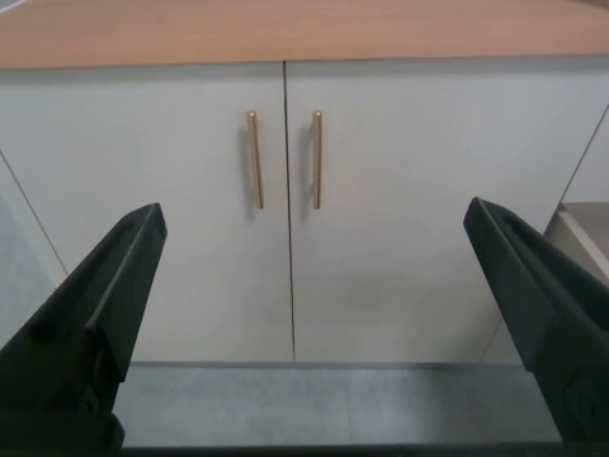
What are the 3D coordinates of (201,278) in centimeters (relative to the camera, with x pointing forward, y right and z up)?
(68.0, -17.7, -8.6)

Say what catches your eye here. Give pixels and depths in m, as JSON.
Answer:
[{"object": "double cabinet doors", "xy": [415, 217], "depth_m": 0.602}]

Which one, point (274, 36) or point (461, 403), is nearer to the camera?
point (274, 36)

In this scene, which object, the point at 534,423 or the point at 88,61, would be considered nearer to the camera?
the point at 88,61

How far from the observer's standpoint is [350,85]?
0.473 meters

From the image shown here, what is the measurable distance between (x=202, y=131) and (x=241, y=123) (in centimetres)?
5.1

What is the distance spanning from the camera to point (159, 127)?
0.500 metres

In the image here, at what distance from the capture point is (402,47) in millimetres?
446

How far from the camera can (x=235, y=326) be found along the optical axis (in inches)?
30.38

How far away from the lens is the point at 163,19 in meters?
0.553

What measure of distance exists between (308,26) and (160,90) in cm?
20.5

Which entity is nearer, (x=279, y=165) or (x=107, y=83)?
(x=107, y=83)

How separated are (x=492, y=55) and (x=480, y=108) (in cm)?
6.3

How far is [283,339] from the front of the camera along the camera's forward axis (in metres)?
0.800

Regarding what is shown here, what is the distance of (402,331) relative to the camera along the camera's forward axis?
787 millimetres

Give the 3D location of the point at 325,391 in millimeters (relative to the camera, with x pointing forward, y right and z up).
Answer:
(913, 43, -368)

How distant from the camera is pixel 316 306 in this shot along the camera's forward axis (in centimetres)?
73.6

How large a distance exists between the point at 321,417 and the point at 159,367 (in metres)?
0.396
